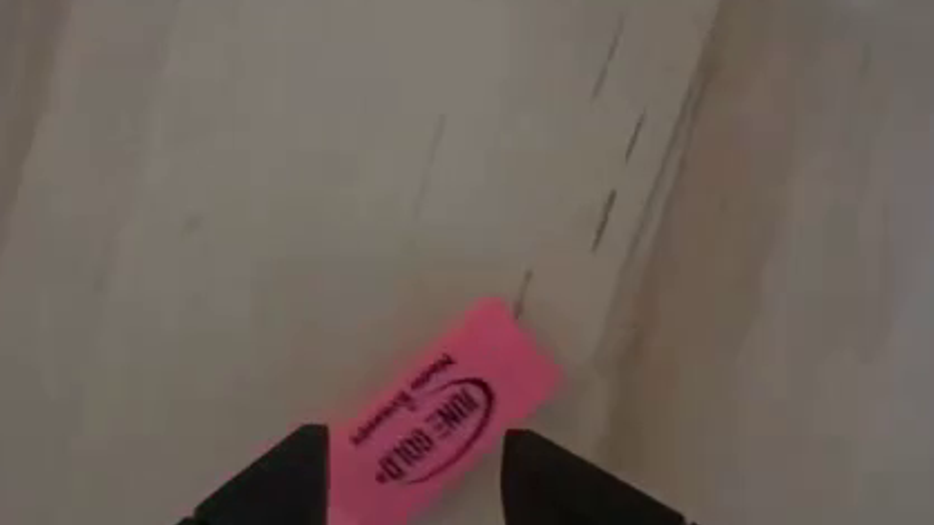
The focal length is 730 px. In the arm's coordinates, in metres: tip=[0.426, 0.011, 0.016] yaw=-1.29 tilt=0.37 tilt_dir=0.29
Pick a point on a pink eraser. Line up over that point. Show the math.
Pink eraser: pixel (439, 425)
Spot straight below the gripper: (421, 455)
Offset right in the picture ≈ 0.004 m
Offset up in the picture ≈ 0.005 m
Picture right, in the arm's axes = (cos(yaw), sin(yaw)) = (cos(-1.29), sin(-1.29)) = (0.277, -0.961)
Picture up, in the arm's axes = (-sin(yaw), cos(yaw)) = (0.961, 0.277)
Move = offset right * picture right + offset up * picture up = 0.004 * (0.277, -0.961) + 0.005 * (0.961, 0.277) = (0.006, -0.002) m
New position = tip + move = (0.426, 0.011) + (0.006, -0.002) = (0.432, 0.009) m
Distance to move = sqrt(0.006^2 + (-0.002)^2) = 0.006 m
Lined up before the move (within 0.02 m)? 0.006 < 0.02, so yes
